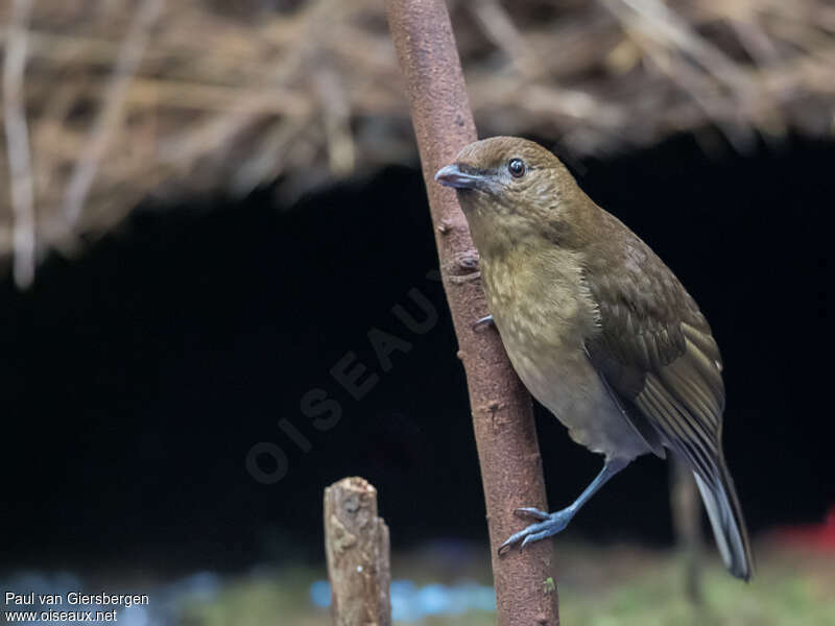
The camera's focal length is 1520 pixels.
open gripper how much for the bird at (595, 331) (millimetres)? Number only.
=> 77
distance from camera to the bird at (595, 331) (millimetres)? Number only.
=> 634
